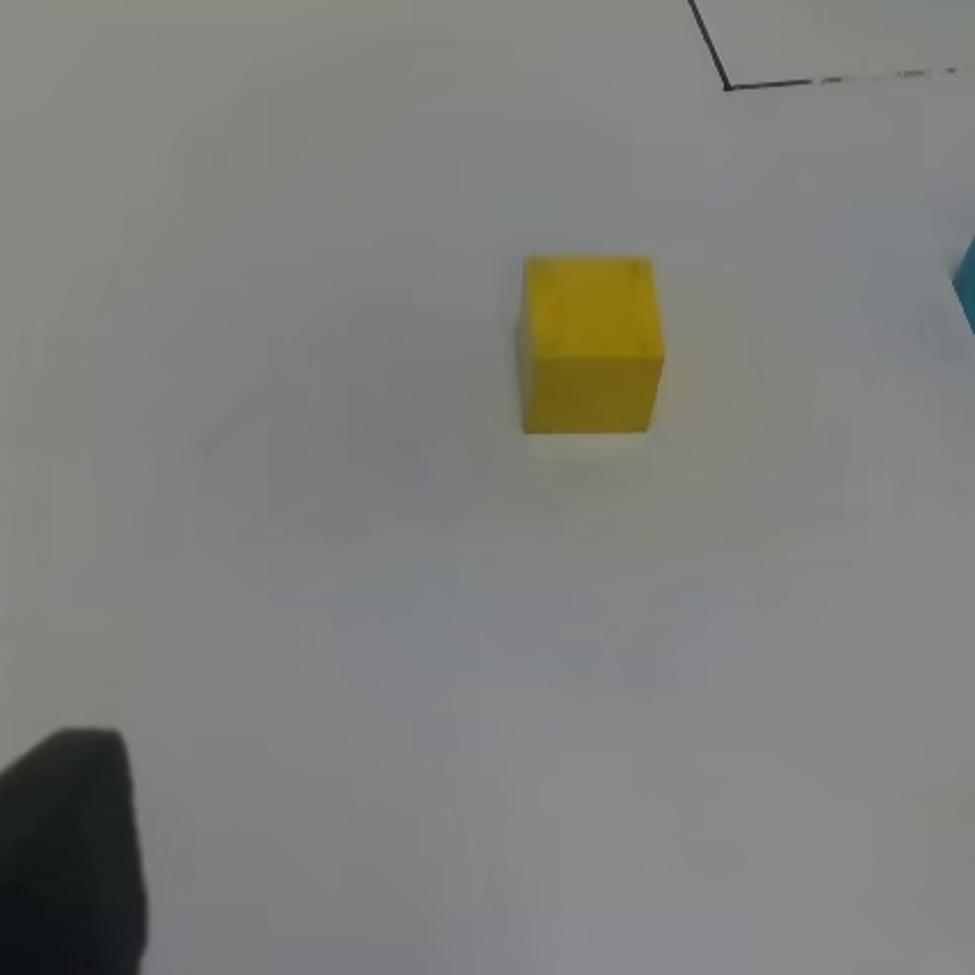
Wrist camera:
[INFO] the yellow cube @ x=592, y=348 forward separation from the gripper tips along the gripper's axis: 28.7 cm.
